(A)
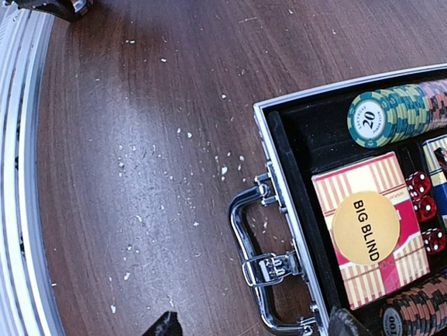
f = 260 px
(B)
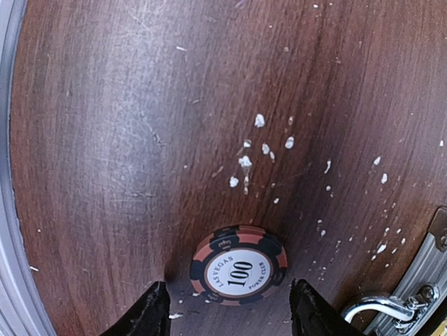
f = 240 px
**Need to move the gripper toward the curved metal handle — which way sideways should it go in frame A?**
right

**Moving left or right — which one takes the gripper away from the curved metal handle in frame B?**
left

